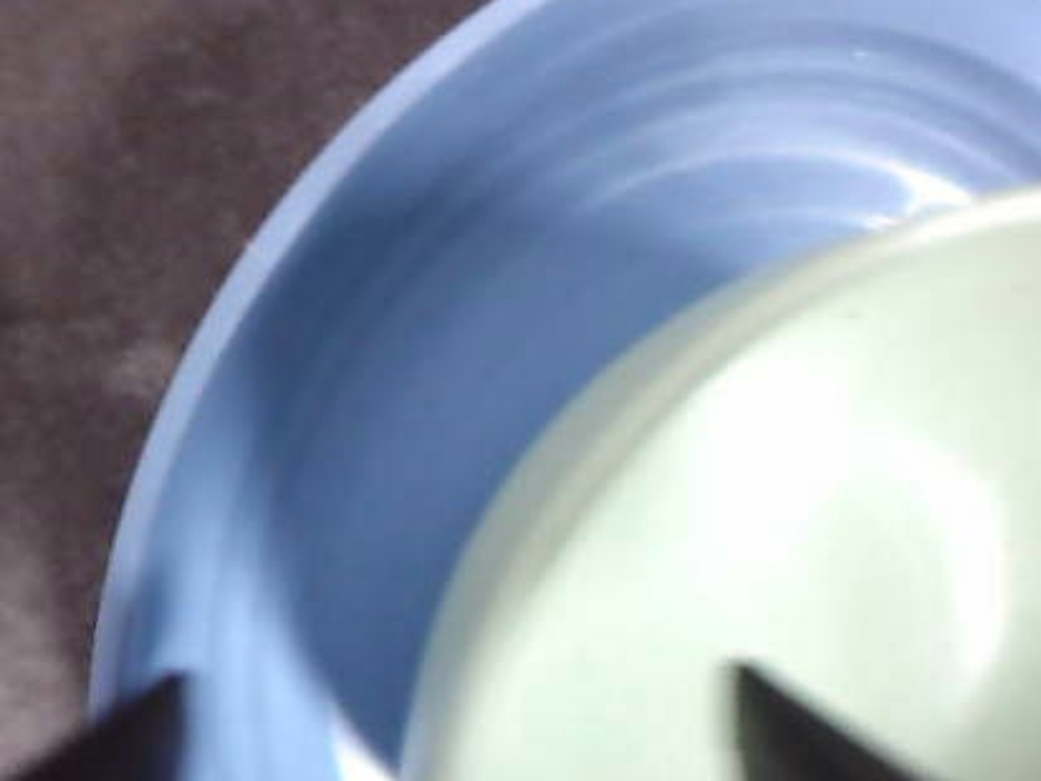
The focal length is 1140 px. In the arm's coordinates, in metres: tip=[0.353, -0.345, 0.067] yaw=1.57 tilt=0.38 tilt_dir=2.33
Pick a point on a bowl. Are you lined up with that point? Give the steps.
Bowl: at (900, 623)
Where the gripper would land: (405, 621)
Offset right in the image ≈ 0.075 m
Offset up in the image ≈ -0.005 m
Image right, in the arm's axes = (cos(yaw), sin(yaw)) = (cos(1.57), sin(1.57)) = (0.001, 1.000)
Image up, in the arm's axes = (-sin(yaw), cos(yaw)) = (-1.000, 0.001)
Move = offset right · image right + offset up · image up = 0.075 · (0.001, 1.000) + (-0.005) · (-1.000, 0.001) = (0.005, 0.075) m
New position = tip + move = (0.353, -0.345) + (0.005, 0.075) = (0.358, -0.270) m
Distance to move = √(0.005² + 0.075²) = 0.075 m
Lined up (within 0.02 m)? 0.075 ≥ 0.02, so no
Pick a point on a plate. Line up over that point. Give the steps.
Plate: at (471, 269)
Where the gripper would land: (405, 621)
Offset right in the image ≈ 0.008 m
Offset up in the image ≈ 0.046 m
Image right, in the arm's axes = (cos(yaw), sin(yaw)) = (cos(1.57), sin(1.57)) = (0.001, 1.000)
Image up, in the arm's axes = (-sin(yaw), cos(yaw)) = (-1.000, 0.001)
Move = offset right · image right + offset up · image up = 0.008 · (0.001, 1.000) + 0.046 · (-1.000, 0.001) = (-0.046, 0.008) m
New position = tip + move = (0.353, -0.345) + (-0.046, 0.008) = (0.307, -0.337) m
Distance to move = √((-0.046)² + 0.008²) = 0.047 m
Lined up before moving (within 0.02 m)? 0.047 ≥ 0.02, so no
